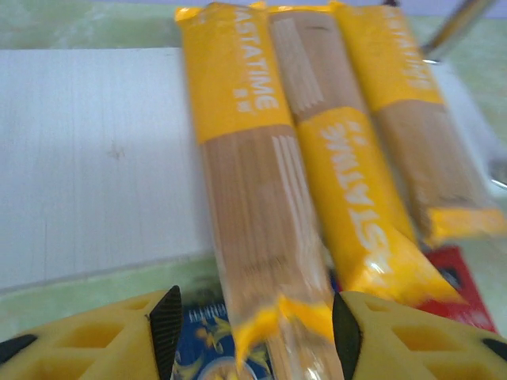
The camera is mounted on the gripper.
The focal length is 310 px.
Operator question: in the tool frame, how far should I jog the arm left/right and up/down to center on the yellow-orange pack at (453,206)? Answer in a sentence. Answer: The sideways and vertical offset from the gripper's axis to the yellow-orange pack at (453,206) is 15.3cm to the right and 5.7cm down.
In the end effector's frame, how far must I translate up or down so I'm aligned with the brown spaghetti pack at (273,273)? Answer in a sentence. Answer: For the arm to point straight at the brown spaghetti pack at (273,273), its up/down shift in the tool frame is 6.8cm down.
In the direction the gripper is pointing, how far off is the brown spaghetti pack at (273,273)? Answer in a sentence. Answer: The approach depth from the fingertips to the brown spaghetti pack at (273,273) is about 7.6cm.
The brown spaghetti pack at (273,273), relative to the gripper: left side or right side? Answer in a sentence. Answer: For alignment with the brown spaghetti pack at (273,273), the direction of travel is right.
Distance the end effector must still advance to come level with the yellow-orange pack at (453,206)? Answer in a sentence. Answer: In the pointing direction, the distance still to close between the jaws and the yellow-orange pack at (453,206) is 14.0cm.
